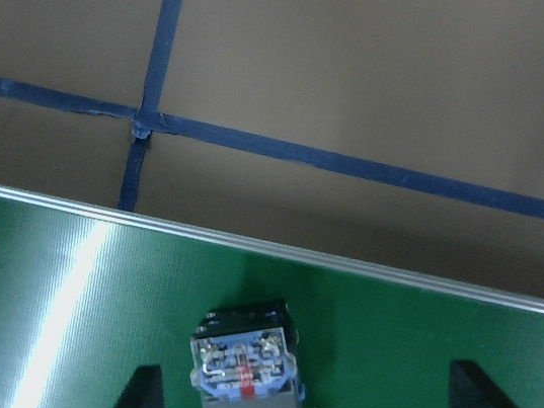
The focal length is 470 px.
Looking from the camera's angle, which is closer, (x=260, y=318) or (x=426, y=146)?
(x=260, y=318)

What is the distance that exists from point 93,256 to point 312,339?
0.310 feet

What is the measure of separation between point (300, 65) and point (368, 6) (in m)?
0.046

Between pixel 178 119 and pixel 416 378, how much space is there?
0.561 feet

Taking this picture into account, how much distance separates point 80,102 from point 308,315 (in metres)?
0.168

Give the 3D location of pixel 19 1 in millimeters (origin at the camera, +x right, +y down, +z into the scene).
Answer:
(-135, -109, 250)

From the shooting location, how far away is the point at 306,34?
9.79 inches

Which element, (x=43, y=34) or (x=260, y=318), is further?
(x=43, y=34)

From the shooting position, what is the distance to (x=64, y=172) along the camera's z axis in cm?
25.7

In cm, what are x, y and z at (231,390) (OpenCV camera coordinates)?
(-1.5, 7.1, 17.8)

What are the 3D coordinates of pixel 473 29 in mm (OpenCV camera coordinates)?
(105, -91, 247)

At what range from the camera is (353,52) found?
0.816 ft

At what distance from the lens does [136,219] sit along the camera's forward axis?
19.1 cm

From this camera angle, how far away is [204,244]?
18.8 centimetres

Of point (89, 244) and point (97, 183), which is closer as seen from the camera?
point (89, 244)

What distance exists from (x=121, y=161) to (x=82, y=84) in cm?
4.6

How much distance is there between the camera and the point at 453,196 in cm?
25.4

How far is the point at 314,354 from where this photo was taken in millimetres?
191

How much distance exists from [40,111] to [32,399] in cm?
14.8

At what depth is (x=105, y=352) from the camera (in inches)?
7.56

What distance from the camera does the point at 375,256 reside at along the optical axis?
0.848ft
